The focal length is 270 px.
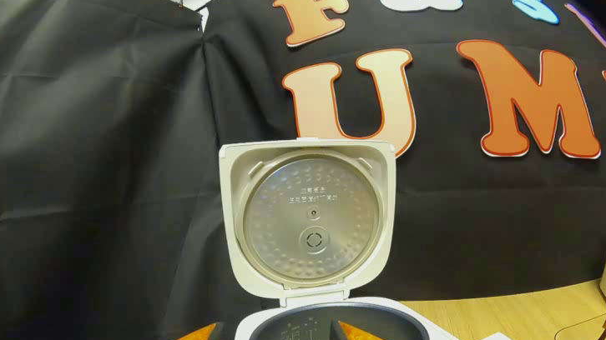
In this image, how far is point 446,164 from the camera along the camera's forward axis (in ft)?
1.62

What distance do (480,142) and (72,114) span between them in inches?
34.30

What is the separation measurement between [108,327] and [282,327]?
0.45 meters

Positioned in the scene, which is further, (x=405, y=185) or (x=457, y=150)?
(x=405, y=185)

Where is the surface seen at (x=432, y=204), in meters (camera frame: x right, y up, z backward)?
(0.274, -0.071, -0.512)

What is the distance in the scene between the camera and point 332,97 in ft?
2.00

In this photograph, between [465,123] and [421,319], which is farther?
[465,123]

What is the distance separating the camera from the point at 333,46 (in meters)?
0.61

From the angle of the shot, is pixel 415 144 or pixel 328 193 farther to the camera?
pixel 415 144

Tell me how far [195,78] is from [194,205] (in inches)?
19.27

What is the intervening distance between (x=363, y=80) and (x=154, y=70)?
1.939ft

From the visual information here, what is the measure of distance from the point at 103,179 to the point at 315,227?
489 millimetres

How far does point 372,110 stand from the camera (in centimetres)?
56.0

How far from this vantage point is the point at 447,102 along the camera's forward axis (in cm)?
48.3

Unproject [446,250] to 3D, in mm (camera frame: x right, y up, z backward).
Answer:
(323, -185, -507)

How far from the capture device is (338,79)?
601 millimetres

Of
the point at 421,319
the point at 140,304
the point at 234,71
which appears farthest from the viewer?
the point at 234,71

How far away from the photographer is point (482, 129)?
451mm

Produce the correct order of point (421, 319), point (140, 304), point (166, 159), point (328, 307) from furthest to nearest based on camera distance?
point (166, 159) → point (140, 304) → point (328, 307) → point (421, 319)

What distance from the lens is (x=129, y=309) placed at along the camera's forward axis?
0.44 metres

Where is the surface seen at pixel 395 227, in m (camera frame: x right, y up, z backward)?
(0.205, -0.137, -0.549)

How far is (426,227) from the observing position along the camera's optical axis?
52.0 centimetres

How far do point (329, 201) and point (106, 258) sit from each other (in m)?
0.51
